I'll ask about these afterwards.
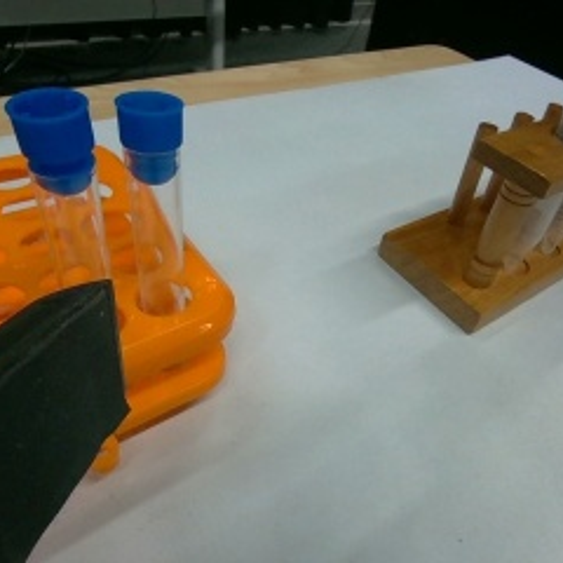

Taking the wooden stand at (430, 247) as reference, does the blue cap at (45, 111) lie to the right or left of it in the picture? Left
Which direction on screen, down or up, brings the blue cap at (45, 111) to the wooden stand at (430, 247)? Down
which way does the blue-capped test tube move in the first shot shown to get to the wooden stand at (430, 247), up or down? Down
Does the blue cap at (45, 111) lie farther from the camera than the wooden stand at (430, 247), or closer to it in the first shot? Closer
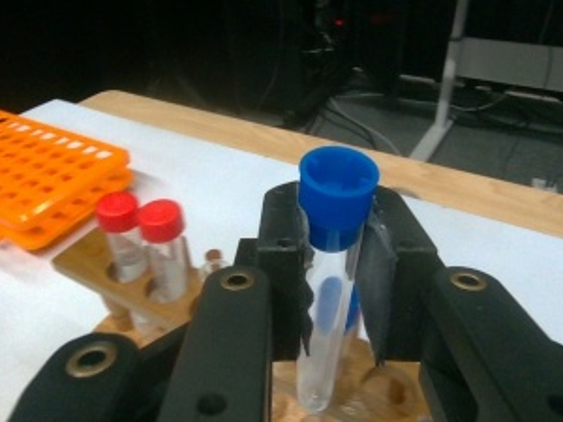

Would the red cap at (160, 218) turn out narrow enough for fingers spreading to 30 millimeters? Yep
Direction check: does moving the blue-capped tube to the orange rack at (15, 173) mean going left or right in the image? Left
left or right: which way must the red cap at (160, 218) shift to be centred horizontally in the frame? Right
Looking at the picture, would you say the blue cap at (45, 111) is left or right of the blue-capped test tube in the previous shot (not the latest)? Left
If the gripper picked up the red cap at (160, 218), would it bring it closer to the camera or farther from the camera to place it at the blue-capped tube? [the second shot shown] Closer
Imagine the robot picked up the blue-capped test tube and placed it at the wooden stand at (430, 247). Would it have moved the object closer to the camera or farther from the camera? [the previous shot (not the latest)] Farther
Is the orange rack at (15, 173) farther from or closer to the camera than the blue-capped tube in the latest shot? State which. Farther
